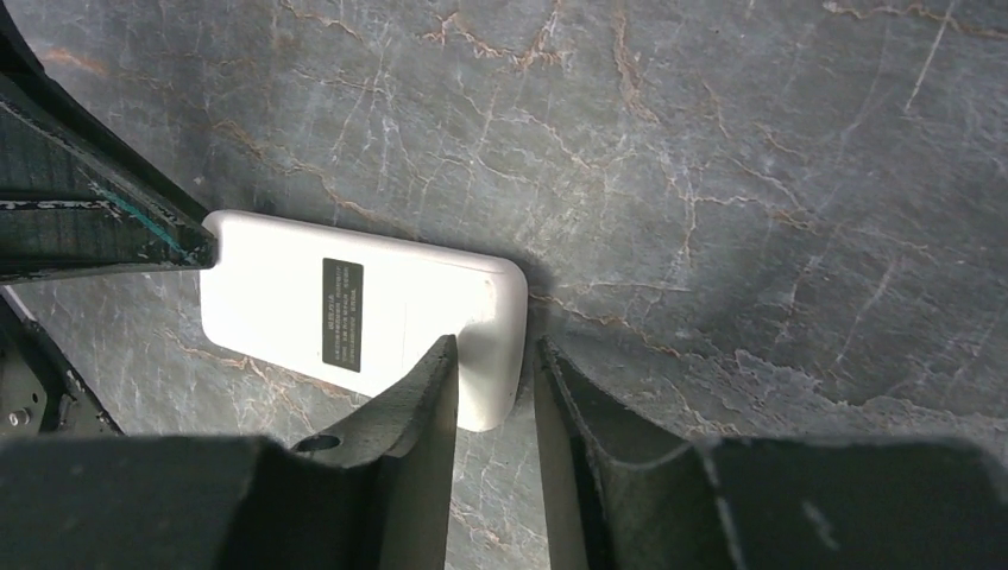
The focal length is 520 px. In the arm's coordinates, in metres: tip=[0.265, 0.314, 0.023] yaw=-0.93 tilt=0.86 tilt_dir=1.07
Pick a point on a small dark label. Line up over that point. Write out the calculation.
Small dark label: at (341, 273)
Going straight down, the gripper lands at: (495, 344)
Gap right in the picture ~ -0.054 m
Gap up in the picture ~ 0.019 m
Picture right, in the arm's axes = (cos(yaw), sin(yaw)) = (cos(-0.93), sin(-0.93)) = (0.598, -0.802)
Picture up, in the arm's axes = (-sin(yaw), cos(yaw)) = (0.802, 0.598)
Move = gap right * picture right + gap up * picture up = -0.054 * (0.598, -0.802) + 0.019 * (0.802, 0.598) = (-0.017, 0.055) m
Goal = tip + move = (0.265, 0.314) + (-0.017, 0.055) = (0.248, 0.369) m
Distance to move = sqrt((-0.017)**2 + 0.055**2) = 0.058 m
Lined up before moving (within 0.02 m)? 0.058 >= 0.02, so no
